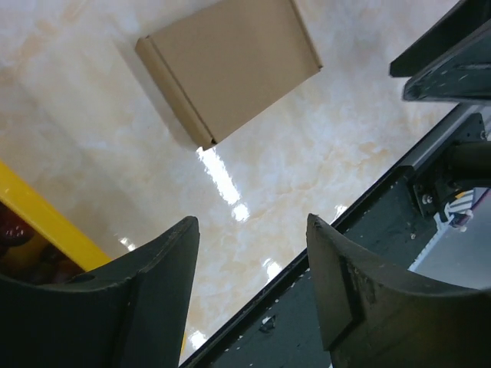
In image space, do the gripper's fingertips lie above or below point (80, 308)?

Above.

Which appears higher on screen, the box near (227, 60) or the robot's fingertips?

The box near (227, 60).

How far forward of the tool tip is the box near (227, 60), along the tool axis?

Approx. 12.6 centimetres.

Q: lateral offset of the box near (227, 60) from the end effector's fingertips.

1.8 centimetres left.

